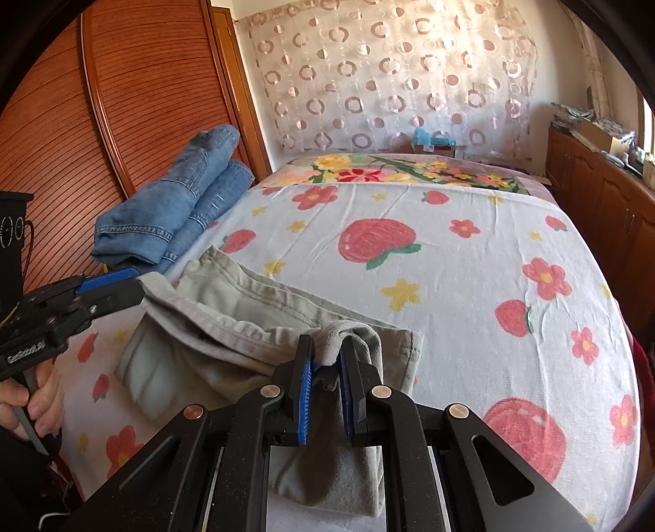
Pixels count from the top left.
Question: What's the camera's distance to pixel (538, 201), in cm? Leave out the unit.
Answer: 26

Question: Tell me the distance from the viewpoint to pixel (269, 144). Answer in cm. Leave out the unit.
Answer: 209

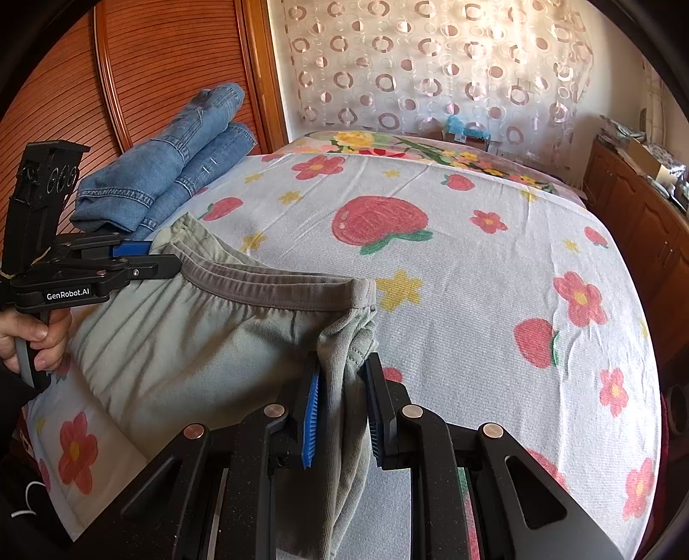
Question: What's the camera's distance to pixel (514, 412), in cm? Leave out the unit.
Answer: 11

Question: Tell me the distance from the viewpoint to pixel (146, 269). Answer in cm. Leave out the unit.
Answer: 17

